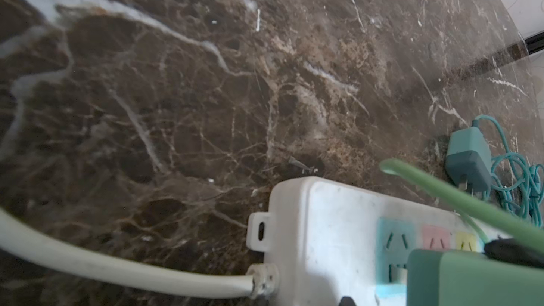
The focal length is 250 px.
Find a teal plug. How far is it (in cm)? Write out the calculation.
Location: (467, 164)
Opposite edges: (445, 159), (491, 159)
Size in pixels = 491 - 445 = 46 px
True size ≈ 4.4 cm
Depth = focal length · true size / size in pixels = 250 · 4.4 / 46 = 23.9 cm
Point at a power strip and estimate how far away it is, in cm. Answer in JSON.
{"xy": [333, 231], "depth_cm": 10.1}
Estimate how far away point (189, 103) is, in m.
0.104
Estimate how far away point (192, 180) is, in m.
0.100
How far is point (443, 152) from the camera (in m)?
0.243
